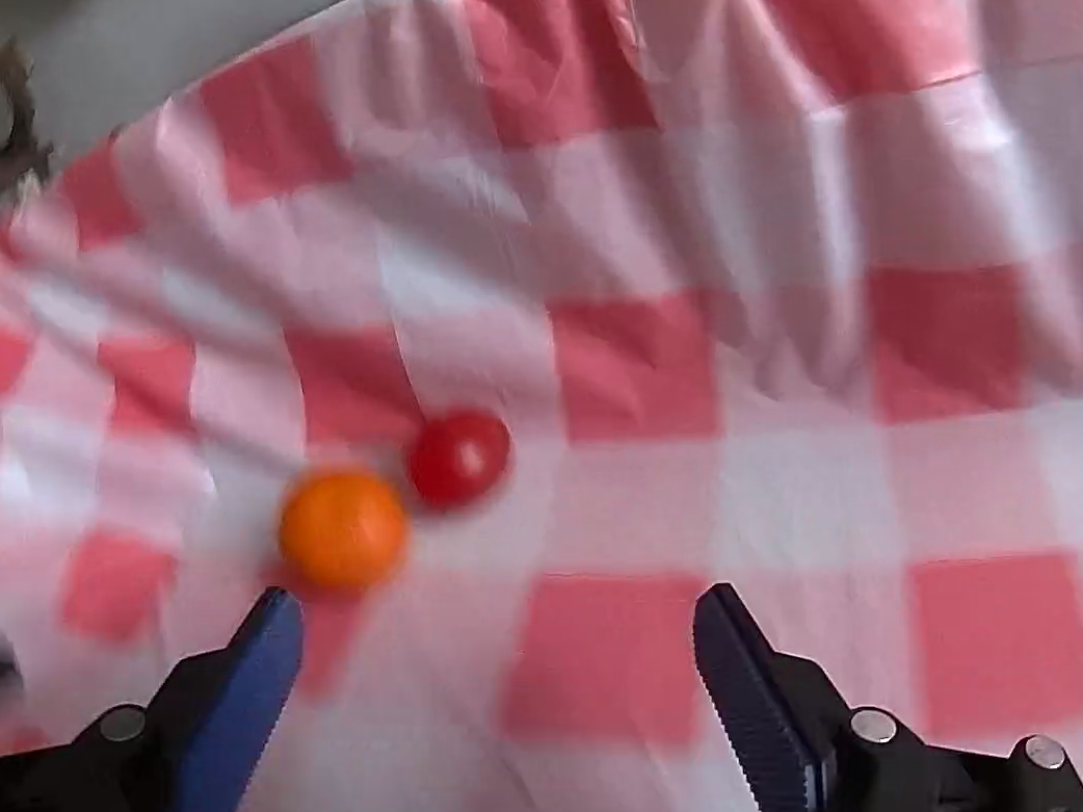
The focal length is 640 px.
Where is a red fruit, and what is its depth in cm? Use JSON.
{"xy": [457, 459], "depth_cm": 21.6}
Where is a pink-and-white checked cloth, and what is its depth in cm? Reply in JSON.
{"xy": [873, 257], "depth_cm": 17.0}
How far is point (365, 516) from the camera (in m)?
0.200
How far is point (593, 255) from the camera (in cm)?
20.2
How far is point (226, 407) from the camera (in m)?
0.273
